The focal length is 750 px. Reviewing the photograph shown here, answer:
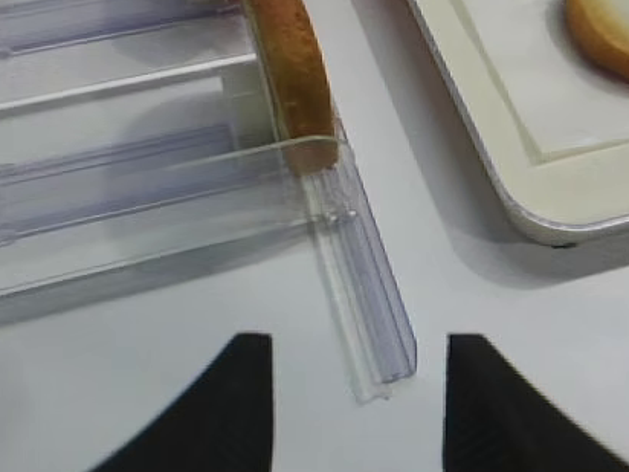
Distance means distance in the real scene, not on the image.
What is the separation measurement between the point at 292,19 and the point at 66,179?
14.4 centimetres

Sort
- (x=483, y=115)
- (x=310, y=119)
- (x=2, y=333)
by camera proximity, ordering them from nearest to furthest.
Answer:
(x=310, y=119)
(x=2, y=333)
(x=483, y=115)

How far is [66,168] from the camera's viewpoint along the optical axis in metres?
0.35

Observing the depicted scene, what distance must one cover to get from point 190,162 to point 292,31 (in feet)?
0.35

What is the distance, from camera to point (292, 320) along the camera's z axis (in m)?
0.30

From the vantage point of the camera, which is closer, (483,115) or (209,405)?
(209,405)

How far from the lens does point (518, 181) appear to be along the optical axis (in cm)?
32.9

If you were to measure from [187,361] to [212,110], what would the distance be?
5.05 inches

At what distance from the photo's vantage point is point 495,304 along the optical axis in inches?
11.88

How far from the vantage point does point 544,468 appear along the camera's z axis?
3.05 inches

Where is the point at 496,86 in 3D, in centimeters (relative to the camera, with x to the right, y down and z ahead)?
(9.0, -7.4, 36.2)

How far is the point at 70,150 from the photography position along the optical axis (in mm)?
355

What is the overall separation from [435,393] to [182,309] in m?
0.11

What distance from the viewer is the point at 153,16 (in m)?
0.40

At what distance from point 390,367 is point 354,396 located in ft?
0.06

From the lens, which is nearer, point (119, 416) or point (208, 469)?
point (208, 469)

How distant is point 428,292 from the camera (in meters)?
0.31

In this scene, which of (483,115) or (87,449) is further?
(483,115)

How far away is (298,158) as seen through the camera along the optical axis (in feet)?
0.98

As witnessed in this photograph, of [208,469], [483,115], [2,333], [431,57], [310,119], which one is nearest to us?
[208,469]

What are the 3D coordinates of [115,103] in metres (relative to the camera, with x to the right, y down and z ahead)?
(-0.097, -0.065, 0.369)

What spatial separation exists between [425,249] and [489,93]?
0.305 ft

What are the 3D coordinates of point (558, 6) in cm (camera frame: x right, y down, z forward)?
(12.8, -12.1, 38.6)
